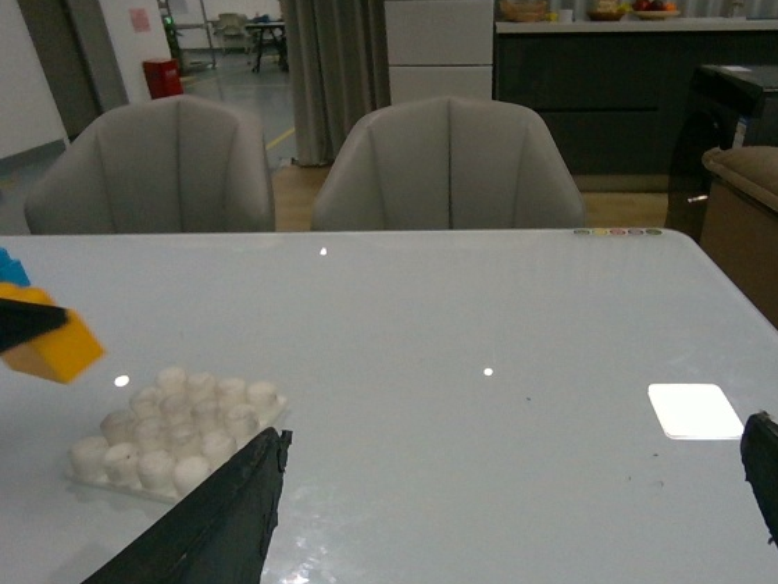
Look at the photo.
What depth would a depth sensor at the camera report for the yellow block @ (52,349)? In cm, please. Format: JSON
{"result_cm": 32.5}

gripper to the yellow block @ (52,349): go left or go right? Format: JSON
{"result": "left"}

